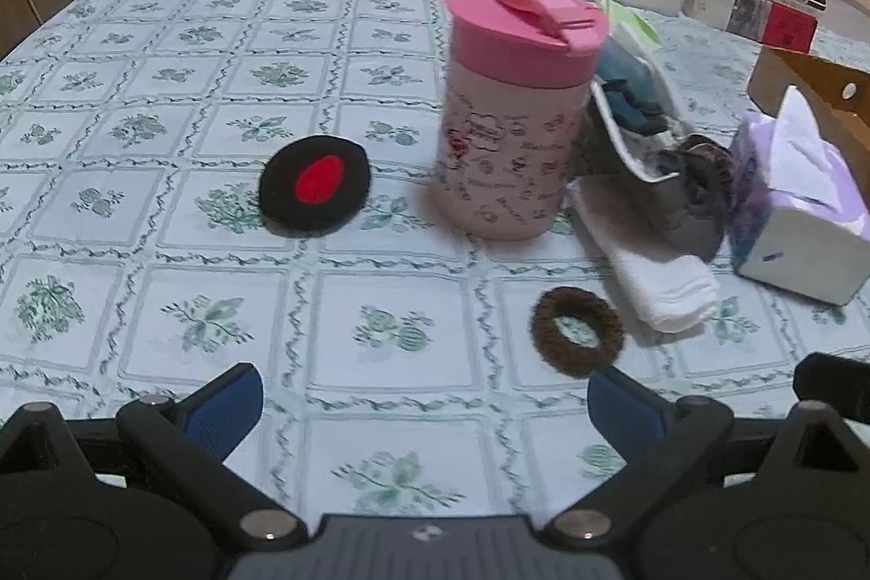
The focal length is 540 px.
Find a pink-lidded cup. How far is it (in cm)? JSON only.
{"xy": [526, 42], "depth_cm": 23.8}
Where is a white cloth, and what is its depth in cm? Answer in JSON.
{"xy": [674, 292], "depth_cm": 27.5}
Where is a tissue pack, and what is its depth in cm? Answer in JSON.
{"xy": [801, 230], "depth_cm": 27.7}
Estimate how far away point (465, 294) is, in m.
0.29
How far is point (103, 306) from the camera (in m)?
0.26
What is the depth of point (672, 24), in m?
0.64
